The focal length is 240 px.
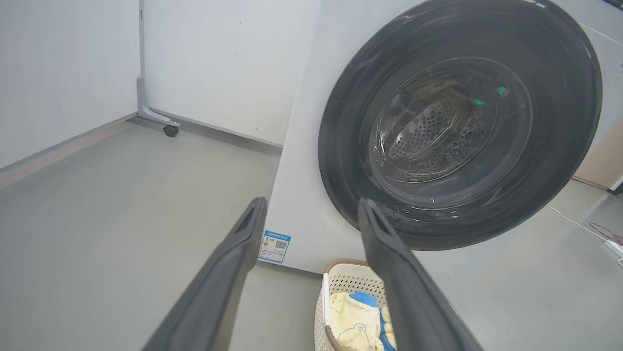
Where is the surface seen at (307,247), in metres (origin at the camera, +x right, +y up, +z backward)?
(-0.008, -0.161, -0.622)

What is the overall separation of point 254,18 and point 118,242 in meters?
0.925

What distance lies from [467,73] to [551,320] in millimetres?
1022

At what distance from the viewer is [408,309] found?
6.0 cm

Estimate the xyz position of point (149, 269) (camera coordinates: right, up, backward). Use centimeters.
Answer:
(-40.0, -20.5, -57.7)

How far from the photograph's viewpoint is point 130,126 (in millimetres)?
1148

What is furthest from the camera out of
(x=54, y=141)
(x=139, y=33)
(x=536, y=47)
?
(x=139, y=33)

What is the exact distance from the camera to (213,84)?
1066 millimetres

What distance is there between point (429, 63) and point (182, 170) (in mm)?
915

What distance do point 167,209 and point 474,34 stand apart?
0.875m

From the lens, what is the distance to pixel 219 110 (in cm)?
113.0

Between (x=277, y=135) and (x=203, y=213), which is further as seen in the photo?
(x=277, y=135)

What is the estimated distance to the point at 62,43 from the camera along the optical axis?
642 millimetres

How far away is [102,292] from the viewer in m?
0.502

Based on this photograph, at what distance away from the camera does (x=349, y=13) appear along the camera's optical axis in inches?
14.11

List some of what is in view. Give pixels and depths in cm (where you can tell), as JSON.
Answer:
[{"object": "white cable", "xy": [574, 224]}, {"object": "door", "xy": [341, 146], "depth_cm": 44.6}]

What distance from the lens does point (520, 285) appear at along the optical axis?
3.108ft

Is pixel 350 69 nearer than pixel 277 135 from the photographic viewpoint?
Yes
